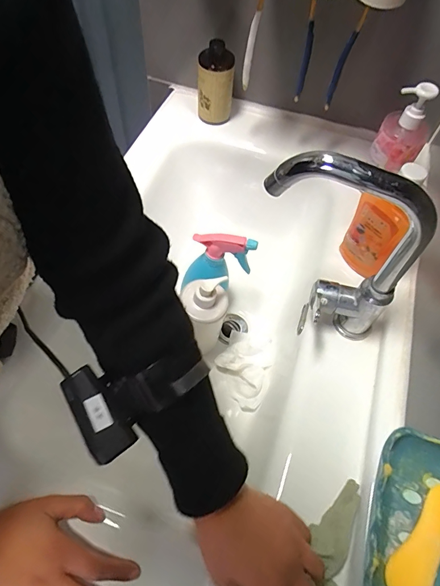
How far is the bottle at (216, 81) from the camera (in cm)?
66.1
